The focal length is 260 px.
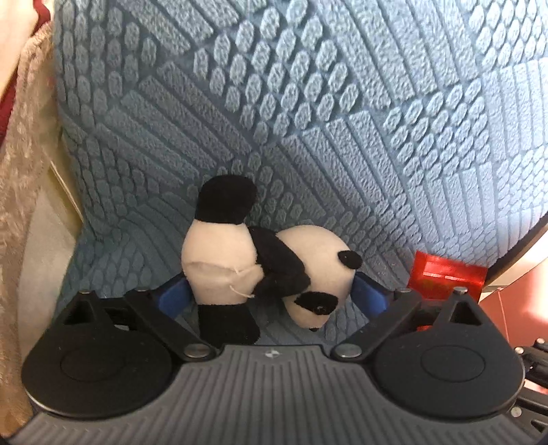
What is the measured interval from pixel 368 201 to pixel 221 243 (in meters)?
0.091

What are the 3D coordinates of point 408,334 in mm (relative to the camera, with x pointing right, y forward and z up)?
(40, 62, -34)

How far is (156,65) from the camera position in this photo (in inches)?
3.48

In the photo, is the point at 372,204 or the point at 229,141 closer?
the point at 229,141

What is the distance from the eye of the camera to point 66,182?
0.398 ft

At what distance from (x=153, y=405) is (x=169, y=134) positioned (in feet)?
0.376

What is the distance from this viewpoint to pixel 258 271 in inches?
4.71

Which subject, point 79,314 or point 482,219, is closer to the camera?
point 79,314

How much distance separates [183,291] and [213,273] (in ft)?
0.064

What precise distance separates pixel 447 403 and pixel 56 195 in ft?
0.634

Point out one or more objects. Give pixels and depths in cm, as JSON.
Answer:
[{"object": "toy panda", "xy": [260, 270], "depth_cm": 12.1}, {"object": "blue quilted chair seat", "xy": [342, 143], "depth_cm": 12.1}]

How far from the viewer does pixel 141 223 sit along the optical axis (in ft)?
0.524

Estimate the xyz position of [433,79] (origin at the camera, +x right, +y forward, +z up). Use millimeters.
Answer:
(73, 88, 62)

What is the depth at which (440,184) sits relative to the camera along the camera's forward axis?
0.435ft

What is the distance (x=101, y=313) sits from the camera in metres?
0.070

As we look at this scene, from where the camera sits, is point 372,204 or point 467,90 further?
point 372,204

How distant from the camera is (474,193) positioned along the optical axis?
13.3cm

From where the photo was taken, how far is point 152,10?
0.069m
